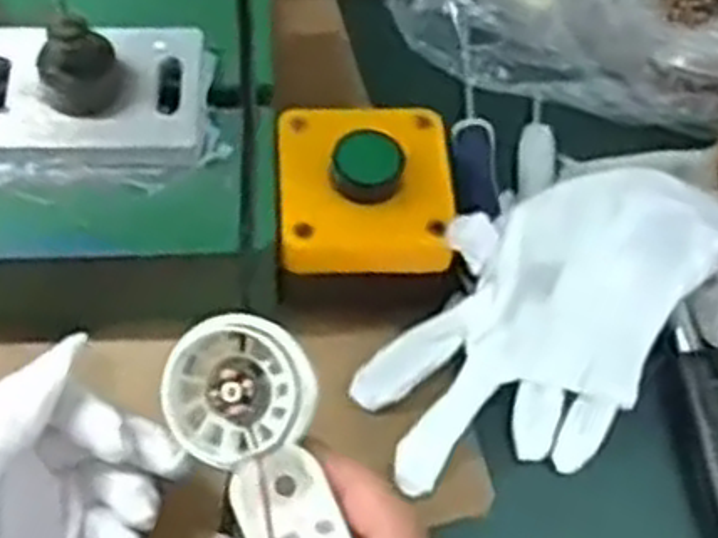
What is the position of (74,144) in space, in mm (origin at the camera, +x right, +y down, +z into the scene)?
(-114, -50, 426)

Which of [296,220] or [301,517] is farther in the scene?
[296,220]

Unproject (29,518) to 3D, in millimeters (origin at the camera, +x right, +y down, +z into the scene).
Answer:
(-117, 89, 381)

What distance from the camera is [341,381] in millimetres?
448

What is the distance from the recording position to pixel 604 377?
436mm

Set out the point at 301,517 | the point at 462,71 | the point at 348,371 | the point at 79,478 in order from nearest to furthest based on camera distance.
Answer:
the point at 301,517
the point at 79,478
the point at 348,371
the point at 462,71

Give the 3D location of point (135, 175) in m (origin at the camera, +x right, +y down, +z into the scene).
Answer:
(-0.089, -0.037, 0.425)

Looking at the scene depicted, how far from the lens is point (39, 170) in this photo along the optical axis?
1.387 feet

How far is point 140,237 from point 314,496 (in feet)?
0.410

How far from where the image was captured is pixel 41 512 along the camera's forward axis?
384mm

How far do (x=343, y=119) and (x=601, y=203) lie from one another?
0.108m

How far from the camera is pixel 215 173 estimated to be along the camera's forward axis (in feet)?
1.399

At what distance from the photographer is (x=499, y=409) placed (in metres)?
0.438

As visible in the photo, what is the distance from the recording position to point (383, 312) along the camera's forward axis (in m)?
0.464

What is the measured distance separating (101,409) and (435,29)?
0.242 metres

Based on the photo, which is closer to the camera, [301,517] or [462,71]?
[301,517]

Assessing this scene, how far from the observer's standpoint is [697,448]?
0.436m

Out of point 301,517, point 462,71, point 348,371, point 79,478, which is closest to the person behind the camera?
point 301,517

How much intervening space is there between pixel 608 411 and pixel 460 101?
0.537 ft

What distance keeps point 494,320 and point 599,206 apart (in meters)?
0.061

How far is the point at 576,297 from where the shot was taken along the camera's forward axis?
1.424 feet

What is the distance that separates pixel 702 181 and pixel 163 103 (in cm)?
22.8

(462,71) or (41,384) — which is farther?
(462,71)
